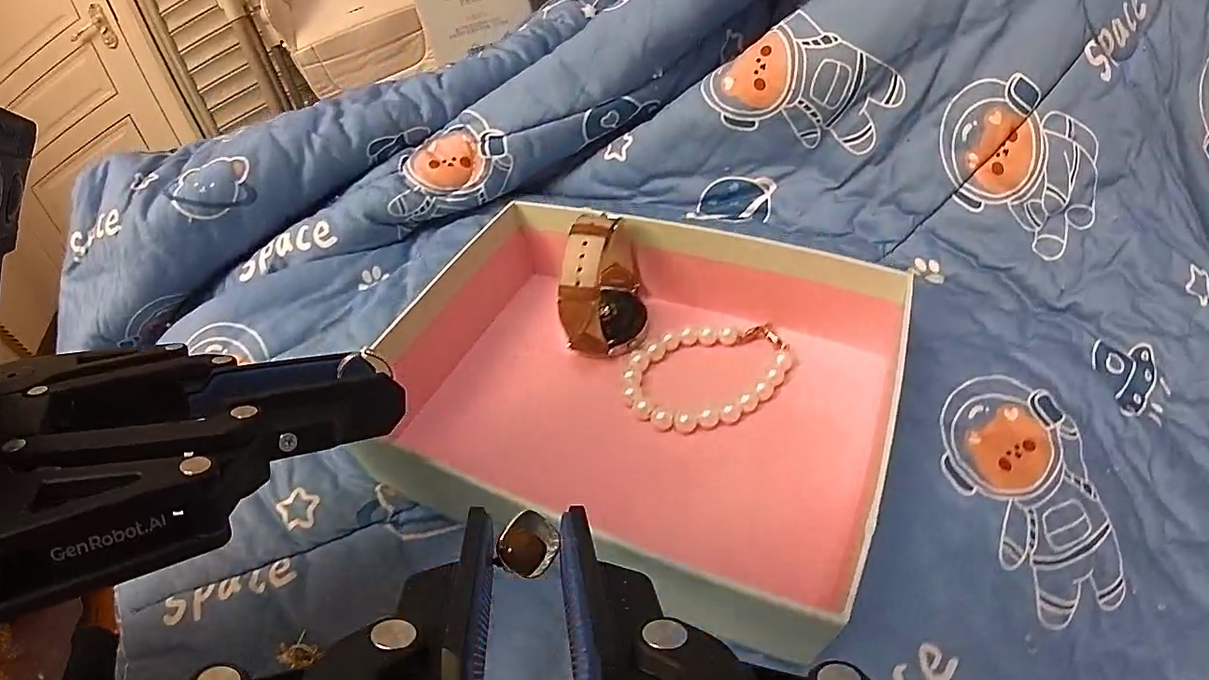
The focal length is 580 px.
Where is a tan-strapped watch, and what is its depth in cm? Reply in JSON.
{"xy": [599, 250], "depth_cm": 23.5}
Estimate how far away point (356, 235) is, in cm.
34.2
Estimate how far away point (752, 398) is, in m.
0.227
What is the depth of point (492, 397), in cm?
26.8
